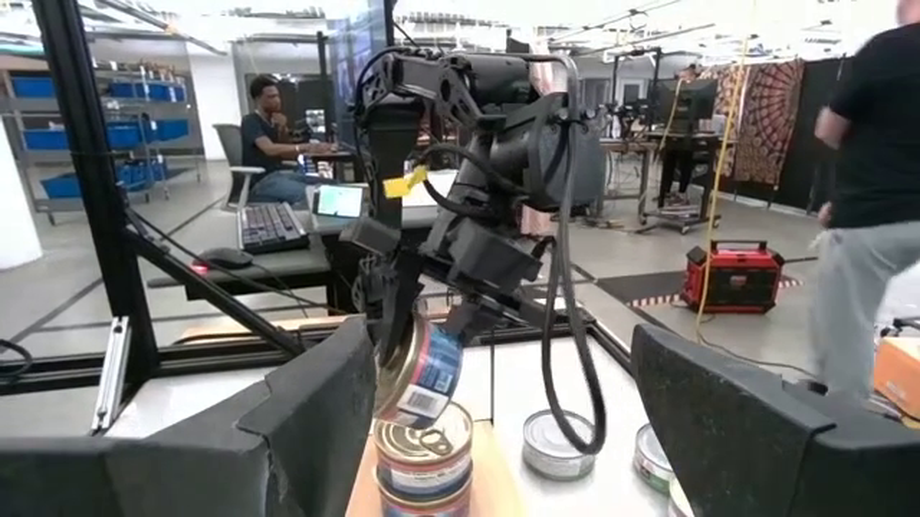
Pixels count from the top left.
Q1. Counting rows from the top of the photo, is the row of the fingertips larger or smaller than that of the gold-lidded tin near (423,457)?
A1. smaller

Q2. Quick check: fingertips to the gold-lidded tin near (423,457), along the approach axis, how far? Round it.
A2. 19 cm

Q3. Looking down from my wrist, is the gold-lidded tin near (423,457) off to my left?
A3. yes

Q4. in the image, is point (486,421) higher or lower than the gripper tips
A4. lower

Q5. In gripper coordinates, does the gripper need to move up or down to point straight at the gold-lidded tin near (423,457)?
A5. down

